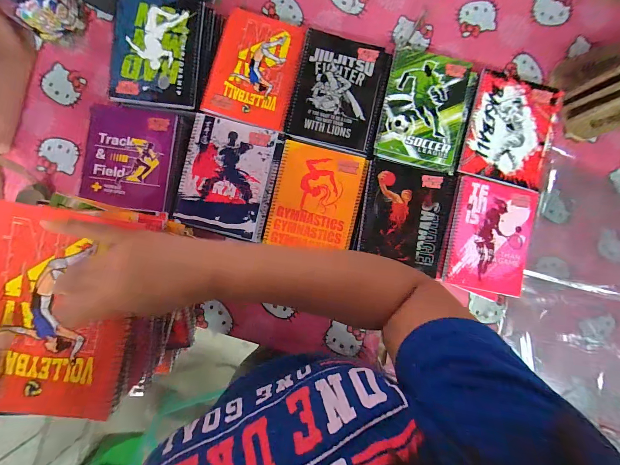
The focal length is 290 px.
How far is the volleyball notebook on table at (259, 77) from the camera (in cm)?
53.8
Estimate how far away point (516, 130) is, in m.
0.54
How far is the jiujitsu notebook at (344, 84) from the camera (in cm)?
53.4
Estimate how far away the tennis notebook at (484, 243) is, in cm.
54.0
